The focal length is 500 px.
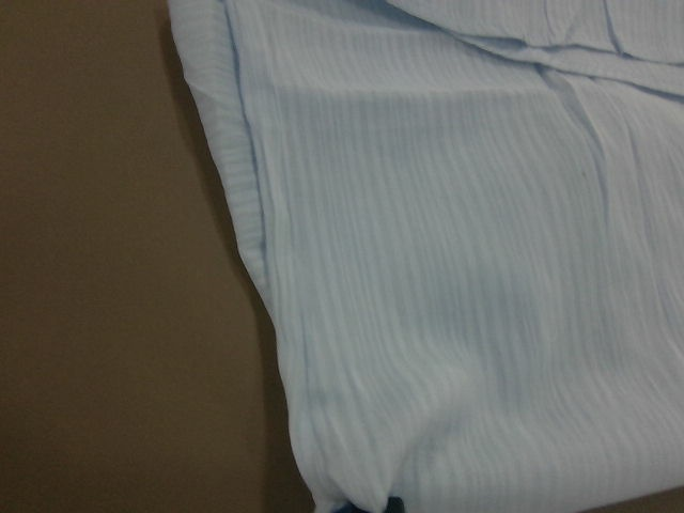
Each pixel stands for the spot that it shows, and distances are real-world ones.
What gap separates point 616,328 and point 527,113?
107 millimetres

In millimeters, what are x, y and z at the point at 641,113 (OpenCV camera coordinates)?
(155, -76, 257)

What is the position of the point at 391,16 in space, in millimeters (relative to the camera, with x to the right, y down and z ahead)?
(24, -118, 242)

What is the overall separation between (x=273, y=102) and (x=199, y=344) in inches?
4.17

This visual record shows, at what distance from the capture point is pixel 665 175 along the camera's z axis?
0.811 feet

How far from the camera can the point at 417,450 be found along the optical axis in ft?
0.556

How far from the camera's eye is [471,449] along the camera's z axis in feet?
0.578

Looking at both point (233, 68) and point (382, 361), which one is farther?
point (233, 68)

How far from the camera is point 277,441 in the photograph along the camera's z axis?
0.575 feet

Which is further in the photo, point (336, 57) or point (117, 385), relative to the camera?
point (336, 57)

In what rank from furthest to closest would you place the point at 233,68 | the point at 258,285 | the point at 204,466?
the point at 233,68 > the point at 258,285 > the point at 204,466

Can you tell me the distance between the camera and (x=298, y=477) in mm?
174

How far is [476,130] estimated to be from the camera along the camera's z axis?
0.231 meters

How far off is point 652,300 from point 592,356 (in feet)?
0.143

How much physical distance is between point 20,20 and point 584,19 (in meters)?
0.277

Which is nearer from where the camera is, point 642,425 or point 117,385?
point 117,385

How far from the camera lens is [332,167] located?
0.210m

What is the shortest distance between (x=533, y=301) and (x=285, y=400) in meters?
0.108

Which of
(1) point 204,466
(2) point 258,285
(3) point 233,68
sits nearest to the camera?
(1) point 204,466

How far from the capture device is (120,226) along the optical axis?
7.39 inches

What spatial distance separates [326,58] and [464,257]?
0.110 metres

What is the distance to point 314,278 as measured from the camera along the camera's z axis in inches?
7.57

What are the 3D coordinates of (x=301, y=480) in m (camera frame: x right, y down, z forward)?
(-0.014, 0.077, 0.174)
